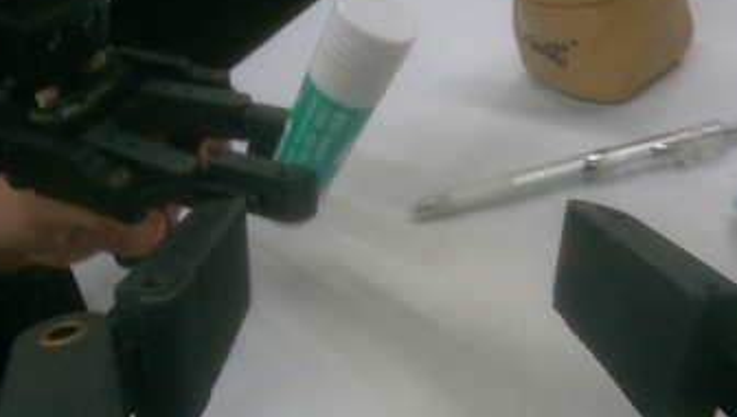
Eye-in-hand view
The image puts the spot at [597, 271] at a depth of 0.087 m.
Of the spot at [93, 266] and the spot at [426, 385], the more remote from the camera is the spot at [93, 266].
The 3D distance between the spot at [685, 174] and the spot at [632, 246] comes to 0.153 m.
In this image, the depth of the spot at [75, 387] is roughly 0.054 m.
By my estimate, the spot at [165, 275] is 0.069 m from the camera.
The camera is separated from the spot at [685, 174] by 0.200 m.
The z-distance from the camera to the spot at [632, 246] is 0.078 m.
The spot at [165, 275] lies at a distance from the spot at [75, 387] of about 0.019 m.
